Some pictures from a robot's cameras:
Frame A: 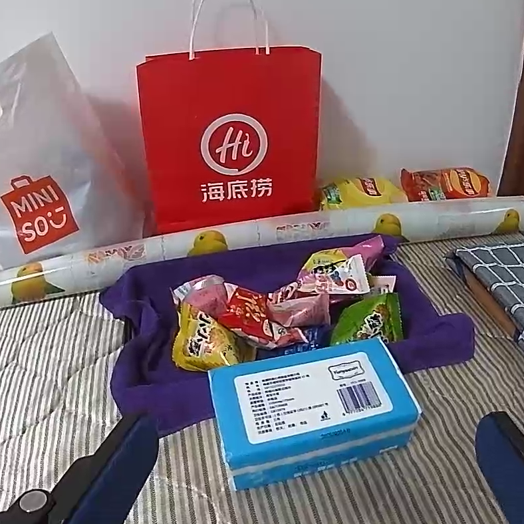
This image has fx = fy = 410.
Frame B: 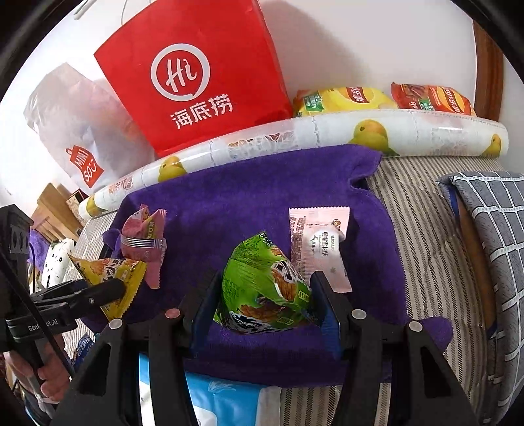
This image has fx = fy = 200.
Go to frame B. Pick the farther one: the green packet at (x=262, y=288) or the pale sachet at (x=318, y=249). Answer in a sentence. Of the two, the green packet at (x=262, y=288) and the pale sachet at (x=318, y=249), the farther is the pale sachet.
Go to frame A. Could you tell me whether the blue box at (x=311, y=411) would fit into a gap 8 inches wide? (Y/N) Y
